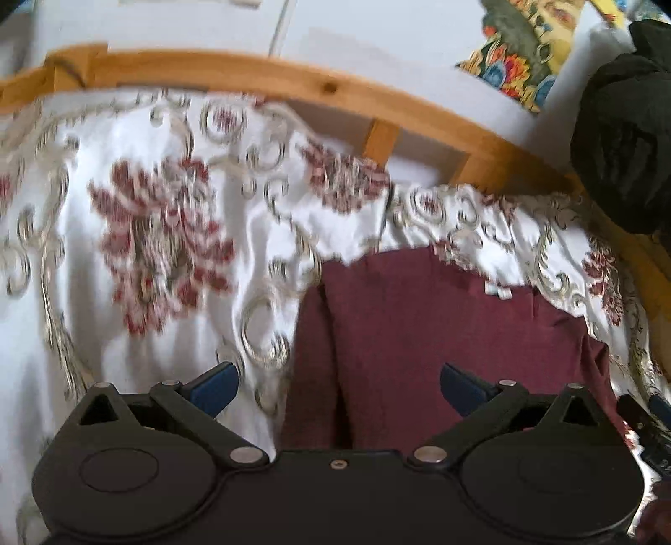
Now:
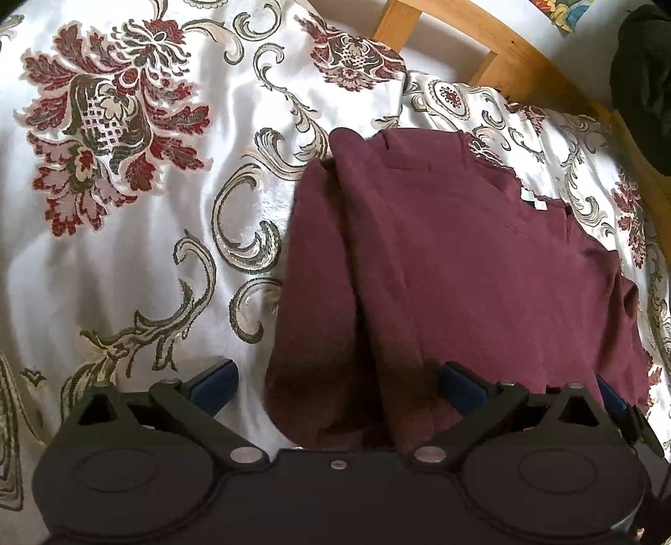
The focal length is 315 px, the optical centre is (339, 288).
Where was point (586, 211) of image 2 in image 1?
[556, 288]
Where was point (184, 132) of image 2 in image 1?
[216, 263]
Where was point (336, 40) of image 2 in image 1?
[330, 166]
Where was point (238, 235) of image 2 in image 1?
[259, 343]
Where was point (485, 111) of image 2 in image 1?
[460, 212]
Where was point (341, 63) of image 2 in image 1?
[334, 188]
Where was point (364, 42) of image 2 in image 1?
[354, 163]
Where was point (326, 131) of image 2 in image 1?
[322, 258]
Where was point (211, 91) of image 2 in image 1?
[233, 225]
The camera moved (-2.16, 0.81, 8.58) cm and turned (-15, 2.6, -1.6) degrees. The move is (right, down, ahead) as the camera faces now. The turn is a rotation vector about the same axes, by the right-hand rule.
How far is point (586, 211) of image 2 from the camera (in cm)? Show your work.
Same point in image 1: (556, 288)
Lens distortion: too large to triangulate
Depth ≈ 34.0 cm
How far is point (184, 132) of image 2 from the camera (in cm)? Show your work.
Same point in image 1: (216, 263)
Lens distortion: too large to triangulate
Depth ≈ 18.1 cm
